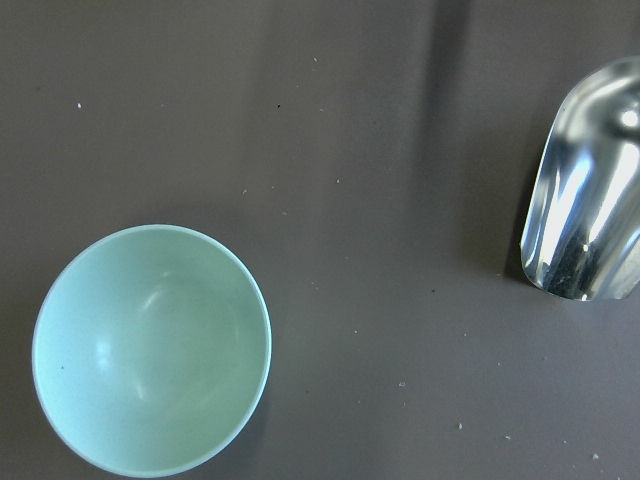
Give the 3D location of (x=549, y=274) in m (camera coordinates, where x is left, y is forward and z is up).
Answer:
(-0.144, 0.292, -0.023)

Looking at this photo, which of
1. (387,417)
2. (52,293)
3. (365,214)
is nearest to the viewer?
(52,293)

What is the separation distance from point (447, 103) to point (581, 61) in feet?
0.321

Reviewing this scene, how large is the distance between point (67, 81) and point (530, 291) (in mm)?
365

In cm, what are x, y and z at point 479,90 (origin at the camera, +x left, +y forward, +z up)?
(-11.1, 32.5, 10.4)

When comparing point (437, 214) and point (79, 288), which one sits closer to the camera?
point (79, 288)

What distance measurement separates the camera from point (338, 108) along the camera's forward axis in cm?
33.0

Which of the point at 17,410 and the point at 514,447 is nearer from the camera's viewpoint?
the point at 514,447

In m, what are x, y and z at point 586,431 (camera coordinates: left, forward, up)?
(-0.163, 0.284, -0.119)

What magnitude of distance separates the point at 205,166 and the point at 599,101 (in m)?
0.262

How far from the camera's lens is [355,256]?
31.2cm

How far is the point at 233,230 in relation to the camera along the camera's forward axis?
0.322 meters

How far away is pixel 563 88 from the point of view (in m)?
0.320

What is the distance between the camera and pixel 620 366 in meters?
0.288

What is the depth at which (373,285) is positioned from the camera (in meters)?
0.308

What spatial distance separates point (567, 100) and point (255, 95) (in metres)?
0.208

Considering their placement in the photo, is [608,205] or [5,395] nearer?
[608,205]

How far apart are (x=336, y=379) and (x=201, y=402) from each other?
0.292 ft

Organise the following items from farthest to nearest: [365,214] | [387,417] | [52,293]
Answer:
1. [365,214]
2. [387,417]
3. [52,293]

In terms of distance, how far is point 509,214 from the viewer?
309 mm

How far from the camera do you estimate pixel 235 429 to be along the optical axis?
0.254m

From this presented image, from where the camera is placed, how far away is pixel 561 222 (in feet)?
0.954

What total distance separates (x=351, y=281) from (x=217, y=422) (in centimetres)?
12.1
